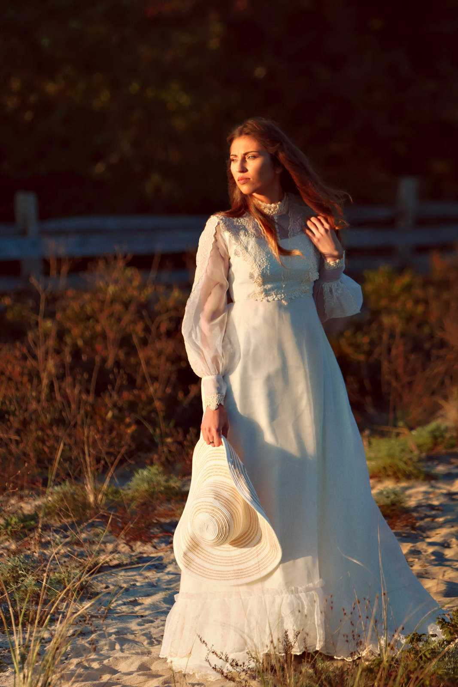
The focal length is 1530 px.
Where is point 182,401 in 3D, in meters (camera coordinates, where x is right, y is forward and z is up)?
(-0.35, 11.64, -0.44)

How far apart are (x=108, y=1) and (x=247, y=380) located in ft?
54.6

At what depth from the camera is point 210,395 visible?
5.62 meters

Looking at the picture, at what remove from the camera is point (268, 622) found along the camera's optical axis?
5.49 meters

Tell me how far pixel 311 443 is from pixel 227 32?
70.5ft

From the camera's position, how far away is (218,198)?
2425cm

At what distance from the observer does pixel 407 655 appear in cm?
538

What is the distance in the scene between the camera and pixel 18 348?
36.0 feet

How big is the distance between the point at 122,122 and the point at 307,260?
1721 cm

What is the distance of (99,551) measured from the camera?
26.1 feet

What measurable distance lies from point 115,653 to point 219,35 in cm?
2084

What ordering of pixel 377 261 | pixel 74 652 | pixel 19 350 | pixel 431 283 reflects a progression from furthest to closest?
pixel 377 261 > pixel 431 283 > pixel 19 350 > pixel 74 652

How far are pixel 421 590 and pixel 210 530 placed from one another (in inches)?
45.4

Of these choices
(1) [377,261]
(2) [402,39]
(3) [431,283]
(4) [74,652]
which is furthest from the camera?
(2) [402,39]

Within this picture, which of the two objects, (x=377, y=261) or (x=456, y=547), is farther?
(x=377, y=261)

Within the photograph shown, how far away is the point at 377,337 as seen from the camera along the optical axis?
47.5 feet

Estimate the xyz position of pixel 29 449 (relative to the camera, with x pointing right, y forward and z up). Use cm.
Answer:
(-117, 898, -62)

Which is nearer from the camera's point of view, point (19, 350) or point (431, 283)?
point (19, 350)

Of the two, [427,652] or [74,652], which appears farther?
[74,652]

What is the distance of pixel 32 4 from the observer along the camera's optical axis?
20.6 meters

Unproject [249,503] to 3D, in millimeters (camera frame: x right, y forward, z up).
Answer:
(71, 5371, -563)

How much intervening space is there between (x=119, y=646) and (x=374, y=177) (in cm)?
2271

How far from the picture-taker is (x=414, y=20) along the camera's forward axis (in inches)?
1110
